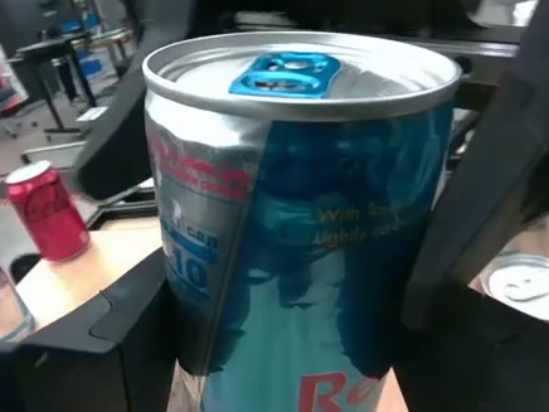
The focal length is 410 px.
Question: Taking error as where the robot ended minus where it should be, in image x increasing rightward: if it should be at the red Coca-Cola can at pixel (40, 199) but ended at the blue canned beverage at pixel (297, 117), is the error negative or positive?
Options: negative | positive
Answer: positive

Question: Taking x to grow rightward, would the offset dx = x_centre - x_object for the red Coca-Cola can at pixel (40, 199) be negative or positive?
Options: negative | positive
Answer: positive

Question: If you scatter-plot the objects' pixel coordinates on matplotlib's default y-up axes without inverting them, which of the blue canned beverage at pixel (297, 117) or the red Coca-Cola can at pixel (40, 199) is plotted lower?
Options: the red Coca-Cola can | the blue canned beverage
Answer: the blue canned beverage

